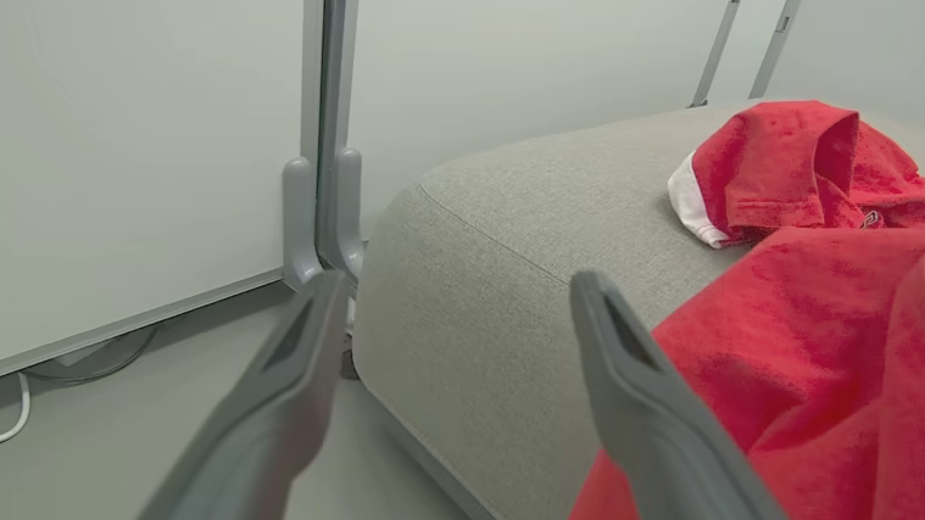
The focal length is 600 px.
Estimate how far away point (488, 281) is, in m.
0.464
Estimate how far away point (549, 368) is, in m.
0.422
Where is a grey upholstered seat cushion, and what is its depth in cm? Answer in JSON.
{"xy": [546, 207], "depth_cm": 49.6}
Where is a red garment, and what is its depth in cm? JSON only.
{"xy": [796, 168], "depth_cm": 39.5}
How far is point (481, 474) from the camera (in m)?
0.500
